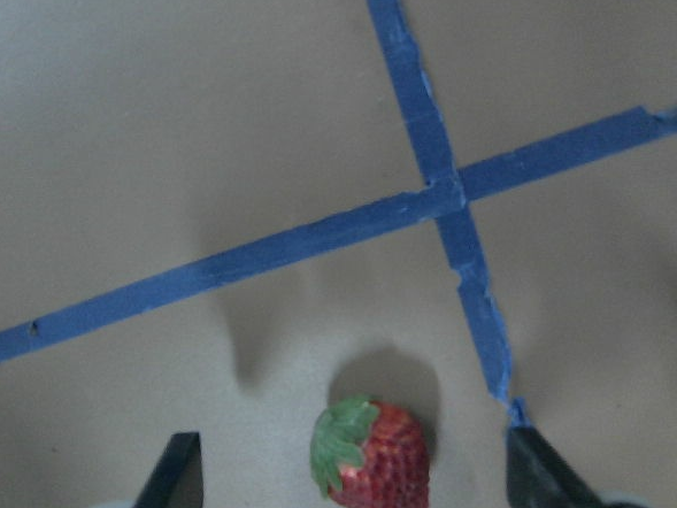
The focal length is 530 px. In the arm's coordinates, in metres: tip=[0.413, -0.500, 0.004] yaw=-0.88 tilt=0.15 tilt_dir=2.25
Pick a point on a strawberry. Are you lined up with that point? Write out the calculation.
Strawberry: pixel (369, 447)
Spot straight below the gripper: (351, 445)
Gap right in the picture: about 0.007 m
Gap up in the picture: about 0.008 m
Picture right, in the arm's axes = (cos(yaw), sin(yaw)) = (cos(-0.88), sin(-0.88)) = (0.637, -0.771)
Picture up, in the arm's axes = (-sin(yaw), cos(yaw)) = (0.771, 0.637)
Move = gap right * picture right + gap up * picture up = 0.007 * (0.637, -0.771) + 0.008 * (0.771, 0.637) = (0.011, 0.000) m
Goal = tip + move = (0.413, -0.500) + (0.011, 0.000) = (0.424, -0.500) m
Distance to move = sqrt(0.011^2 + 0.000^2) = 0.011 m
Lined up (within 0.02 m)? 0.011 < 0.02, so yes
